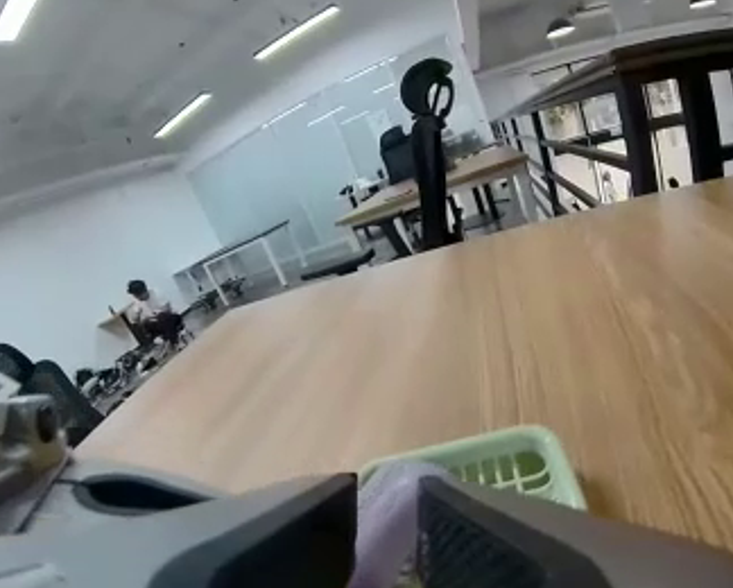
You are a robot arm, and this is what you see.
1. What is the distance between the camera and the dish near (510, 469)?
I'd estimate 0.164 m.
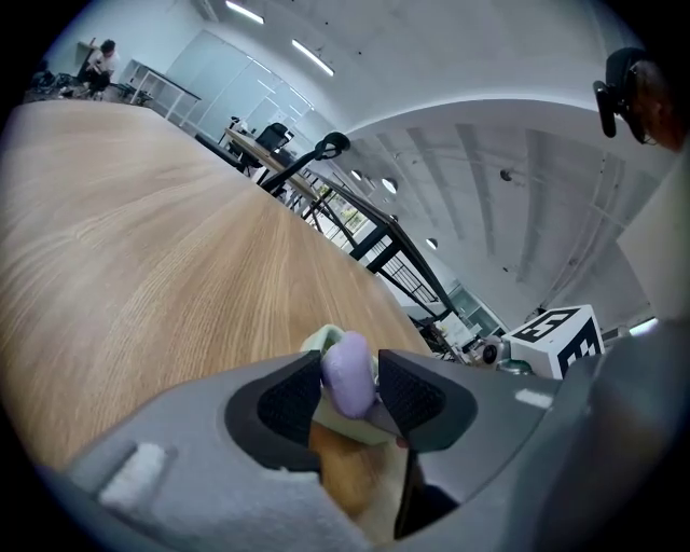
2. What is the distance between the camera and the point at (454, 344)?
I'd estimate 1.190 m.
